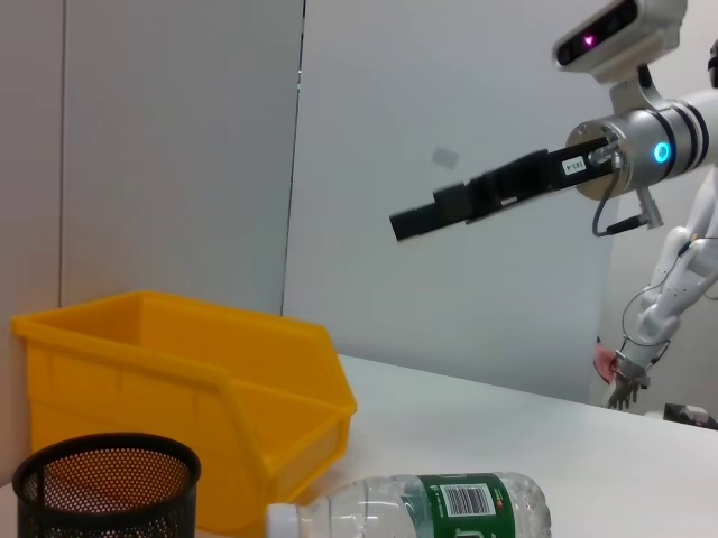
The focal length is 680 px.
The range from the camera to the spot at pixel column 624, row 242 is 2.658 m.
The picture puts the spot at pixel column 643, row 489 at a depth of 0.585 m.
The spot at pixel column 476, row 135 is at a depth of 0.819 m.
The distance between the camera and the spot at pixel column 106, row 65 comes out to 0.543 m.
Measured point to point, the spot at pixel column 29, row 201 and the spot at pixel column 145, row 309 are 0.146 m apart.
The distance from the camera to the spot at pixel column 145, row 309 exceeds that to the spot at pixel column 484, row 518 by 0.185 m.
